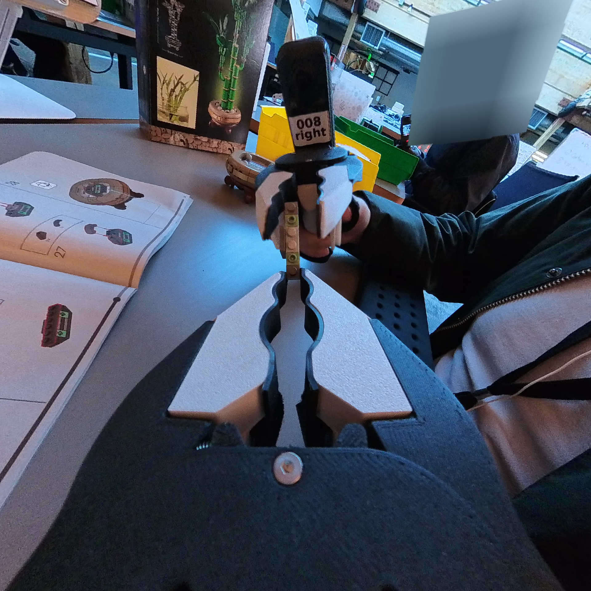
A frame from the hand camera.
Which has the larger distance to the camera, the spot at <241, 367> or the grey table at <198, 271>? the grey table at <198, 271>
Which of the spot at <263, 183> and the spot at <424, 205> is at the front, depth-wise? the spot at <263, 183>
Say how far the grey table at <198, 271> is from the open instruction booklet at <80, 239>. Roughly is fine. 0.10 m
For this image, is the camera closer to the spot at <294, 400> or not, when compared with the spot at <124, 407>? no
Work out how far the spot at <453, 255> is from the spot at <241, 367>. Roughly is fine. 0.36 m
